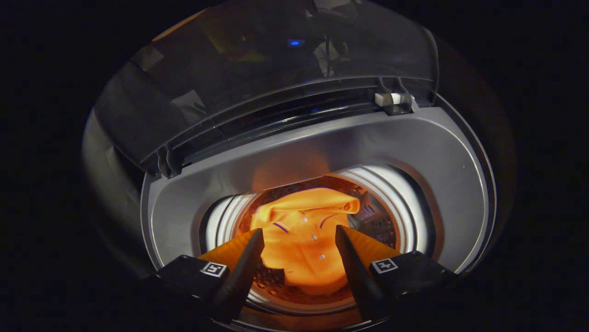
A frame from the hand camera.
The distance from the camera to the surface at column 363, row 242 minus the distance to the surface at column 395, row 255 comes out to 3 cm.
The real-world distance between the surface at column 357, row 261 and the surface at column 240, row 250 is approximately 9 cm.
The camera is separated from the surface at column 244, row 256 by 9 cm.
In camera coordinates, the surface at column 357, row 261 has a depth of 8 cm.
From the surface at column 371, row 256 to the surface at column 395, row 255 it is 2 cm.
The range from the camera to the surface at column 240, row 250 is 10 cm.
